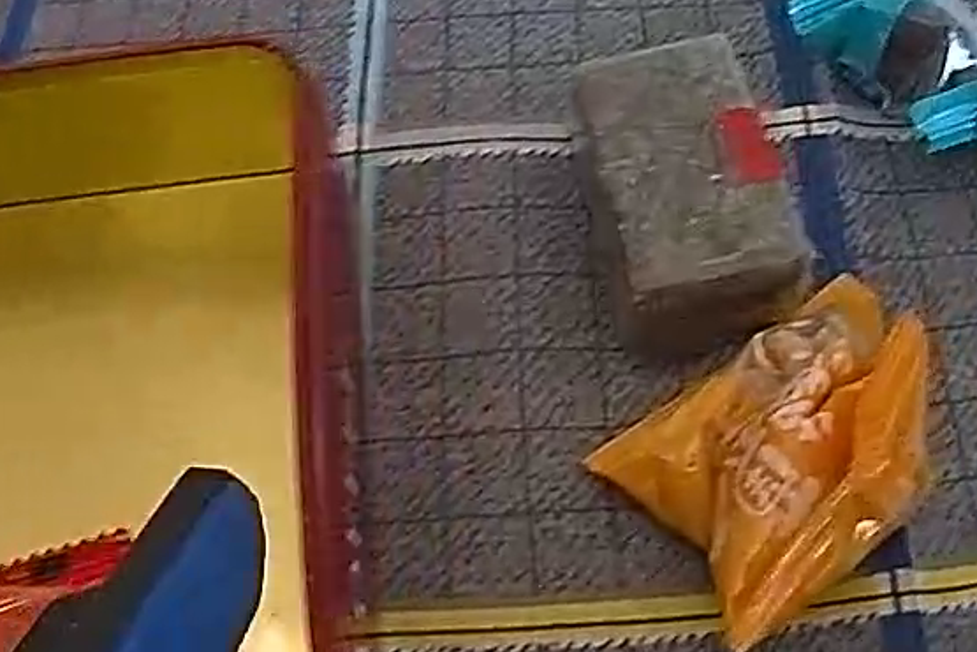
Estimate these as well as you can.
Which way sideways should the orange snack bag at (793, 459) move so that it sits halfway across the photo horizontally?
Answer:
left
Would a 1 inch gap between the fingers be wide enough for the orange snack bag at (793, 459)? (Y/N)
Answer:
N
